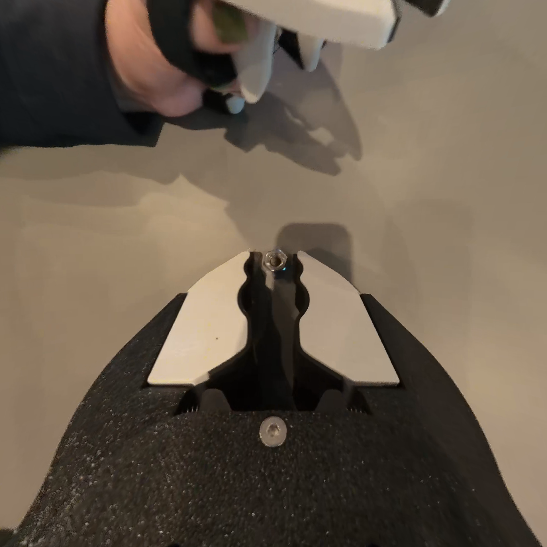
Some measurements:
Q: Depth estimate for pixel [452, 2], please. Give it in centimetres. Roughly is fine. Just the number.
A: 21
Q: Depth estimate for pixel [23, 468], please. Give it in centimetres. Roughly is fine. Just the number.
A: 12
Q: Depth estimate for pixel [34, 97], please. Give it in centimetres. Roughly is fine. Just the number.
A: 14
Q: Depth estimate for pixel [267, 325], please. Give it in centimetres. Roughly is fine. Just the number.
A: 14
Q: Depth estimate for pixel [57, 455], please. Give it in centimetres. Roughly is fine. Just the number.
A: 5
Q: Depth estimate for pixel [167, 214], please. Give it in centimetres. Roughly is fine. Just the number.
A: 16
